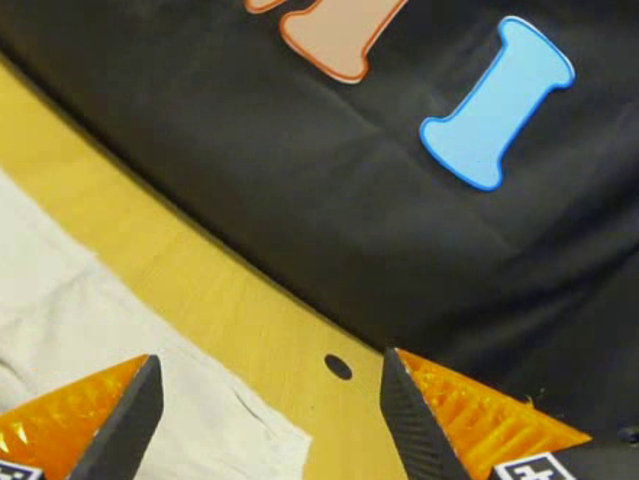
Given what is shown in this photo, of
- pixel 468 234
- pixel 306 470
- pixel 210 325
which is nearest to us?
pixel 306 470

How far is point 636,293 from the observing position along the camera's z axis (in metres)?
0.771

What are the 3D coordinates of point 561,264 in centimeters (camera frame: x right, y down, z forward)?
(46.4, 7.1, 80.8)

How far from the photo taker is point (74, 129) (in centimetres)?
68.6

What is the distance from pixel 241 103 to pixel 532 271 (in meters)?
0.616

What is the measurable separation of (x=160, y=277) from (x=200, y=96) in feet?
0.983

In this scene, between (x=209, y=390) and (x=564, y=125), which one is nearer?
(x=209, y=390)

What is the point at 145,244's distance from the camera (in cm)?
58.8

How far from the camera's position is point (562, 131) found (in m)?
0.690

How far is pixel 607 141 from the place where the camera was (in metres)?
0.706

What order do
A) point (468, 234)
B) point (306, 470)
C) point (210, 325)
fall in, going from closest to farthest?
point (306, 470), point (210, 325), point (468, 234)

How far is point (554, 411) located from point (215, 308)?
29.05 inches

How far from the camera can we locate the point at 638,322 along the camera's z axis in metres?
0.755

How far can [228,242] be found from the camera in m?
0.752

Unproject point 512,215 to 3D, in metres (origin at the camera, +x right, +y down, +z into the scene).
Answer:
(0.324, -0.036, 0.733)

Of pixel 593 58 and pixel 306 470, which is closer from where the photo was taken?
pixel 306 470

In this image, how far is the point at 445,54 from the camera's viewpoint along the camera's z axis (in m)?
0.608

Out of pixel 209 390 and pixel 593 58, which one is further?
pixel 593 58

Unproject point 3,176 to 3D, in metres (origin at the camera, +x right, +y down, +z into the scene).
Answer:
(-0.367, -0.070, 0.446)

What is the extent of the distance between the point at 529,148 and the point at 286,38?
436 millimetres

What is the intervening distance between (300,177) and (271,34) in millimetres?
240

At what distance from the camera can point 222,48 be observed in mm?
590

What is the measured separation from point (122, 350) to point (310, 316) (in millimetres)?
420
